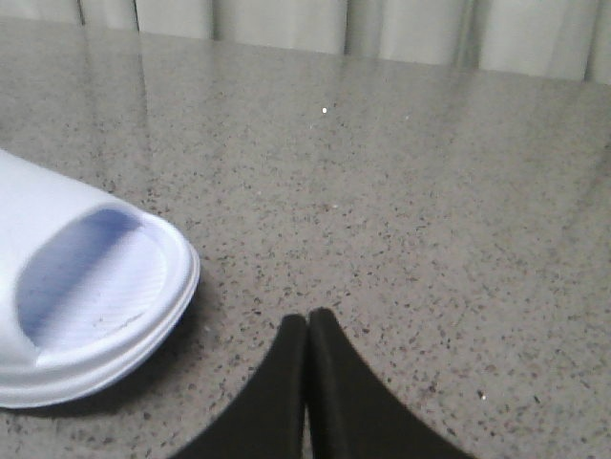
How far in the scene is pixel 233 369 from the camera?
0.175m

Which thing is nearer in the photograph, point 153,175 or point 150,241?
point 150,241

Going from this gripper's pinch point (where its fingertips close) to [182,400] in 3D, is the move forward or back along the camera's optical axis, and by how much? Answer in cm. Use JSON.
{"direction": "forward", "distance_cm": 4.6}

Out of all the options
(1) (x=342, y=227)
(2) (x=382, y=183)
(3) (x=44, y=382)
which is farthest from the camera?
(2) (x=382, y=183)

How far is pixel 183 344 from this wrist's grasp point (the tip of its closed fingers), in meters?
0.084

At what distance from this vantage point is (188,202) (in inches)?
10.70

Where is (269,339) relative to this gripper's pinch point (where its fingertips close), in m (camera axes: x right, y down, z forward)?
(-0.017, 0.017, 0.071)

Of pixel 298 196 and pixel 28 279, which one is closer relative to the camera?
pixel 28 279

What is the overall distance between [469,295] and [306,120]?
22.9 centimetres

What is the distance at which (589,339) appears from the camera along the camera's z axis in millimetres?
203

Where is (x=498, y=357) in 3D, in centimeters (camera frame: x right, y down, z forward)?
(7.7, 5.6, 19.1)

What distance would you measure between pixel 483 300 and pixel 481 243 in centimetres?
5.0

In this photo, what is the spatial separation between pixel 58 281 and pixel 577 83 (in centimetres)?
60.6

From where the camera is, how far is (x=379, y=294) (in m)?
0.217

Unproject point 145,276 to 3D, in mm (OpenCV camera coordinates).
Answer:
(-65, 23, 186)

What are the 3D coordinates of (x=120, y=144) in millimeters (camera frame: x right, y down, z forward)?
(-132, -52, 328)

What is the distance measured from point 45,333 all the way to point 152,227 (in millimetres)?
65

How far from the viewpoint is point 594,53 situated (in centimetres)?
58.5

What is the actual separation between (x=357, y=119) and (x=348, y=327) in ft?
0.828

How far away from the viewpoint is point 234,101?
1.384 ft

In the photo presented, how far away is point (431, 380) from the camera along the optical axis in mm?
178

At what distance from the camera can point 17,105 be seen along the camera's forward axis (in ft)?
1.223

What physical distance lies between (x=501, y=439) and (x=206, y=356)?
10.8cm

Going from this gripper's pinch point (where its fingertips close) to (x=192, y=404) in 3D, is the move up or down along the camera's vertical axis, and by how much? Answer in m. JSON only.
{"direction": "down", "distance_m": 0.032}

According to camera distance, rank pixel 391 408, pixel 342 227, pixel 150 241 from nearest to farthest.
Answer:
pixel 391 408 → pixel 150 241 → pixel 342 227

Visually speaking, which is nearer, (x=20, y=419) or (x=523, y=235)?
(x=20, y=419)

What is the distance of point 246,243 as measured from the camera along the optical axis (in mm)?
243
